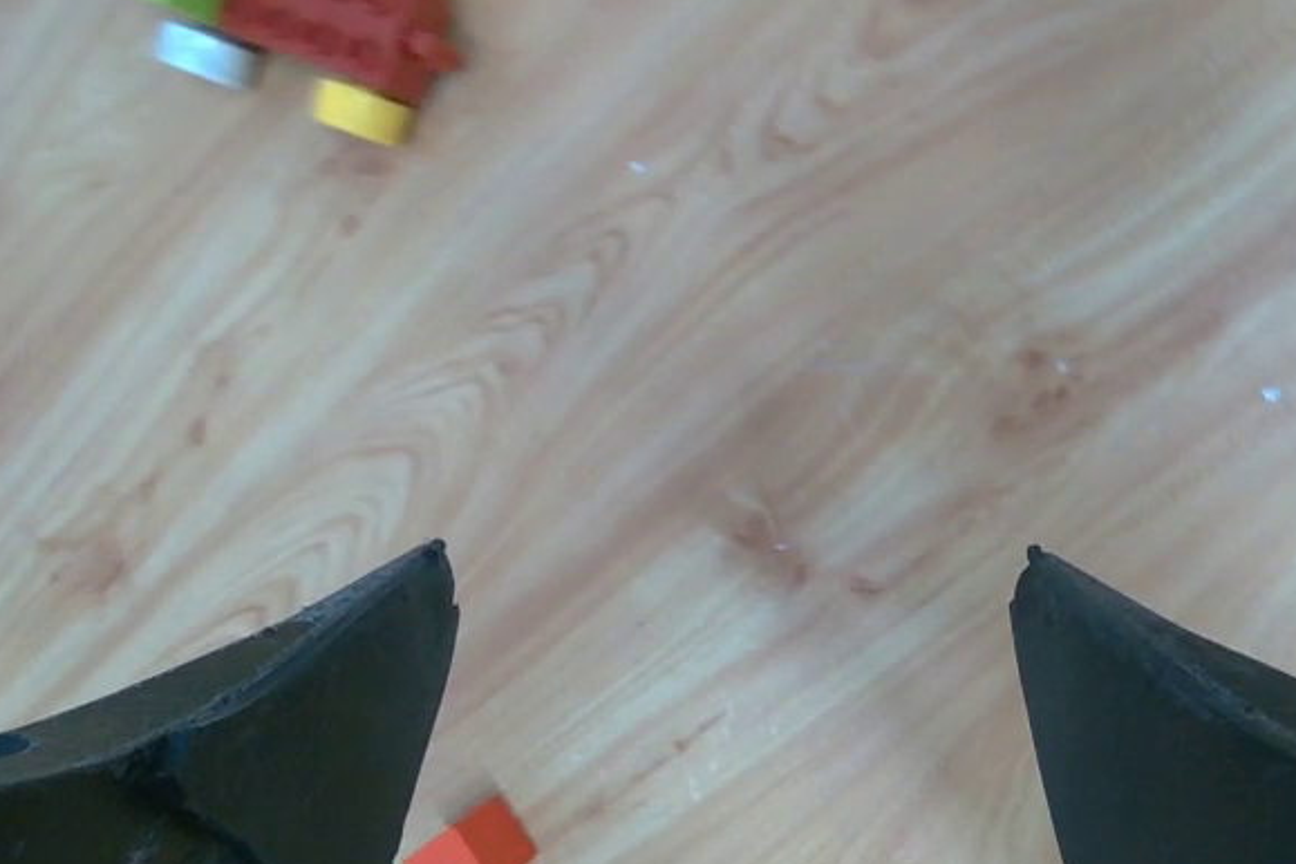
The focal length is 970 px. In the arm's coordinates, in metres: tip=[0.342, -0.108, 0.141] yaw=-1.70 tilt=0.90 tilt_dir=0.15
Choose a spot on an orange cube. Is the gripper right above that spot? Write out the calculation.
Orange cube: pixel (471, 860)
Going straight down, the gripper lands at: (882, 504)
Error right in the image ≈ -0.120 m
Error up in the image ≈ -0.111 m
Image right, in the arm's axes = (cos(yaw), sin(yaw)) = (cos(-1.70), sin(-1.70)) = (-0.129, -0.992)
Image up, in the arm's axes = (-sin(yaw), cos(yaw)) = (0.992, -0.129)
Move = error right × image right + error up × image up = -0.120 × (-0.129, -0.992) + (-0.111) × (0.992, -0.129) = (-0.095, 0.133) m
Goal = tip + move = (0.342, -0.108) + (-0.095, 0.133) = (0.247, 0.025) m
Distance to move = √((-0.095)² + 0.133²) = 0.163 m
Lined up (within 0.02 m)? 0.163 ≥ 0.02, so no
